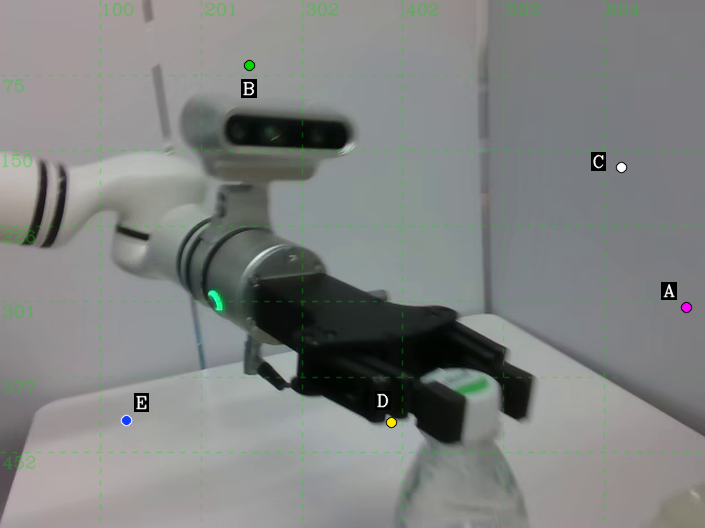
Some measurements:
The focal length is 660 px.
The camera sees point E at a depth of 72 cm.
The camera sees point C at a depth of 65 cm.
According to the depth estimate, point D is 66 cm from the camera.
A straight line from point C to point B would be 42 cm long.
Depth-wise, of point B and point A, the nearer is point A.
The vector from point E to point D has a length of 29 cm.
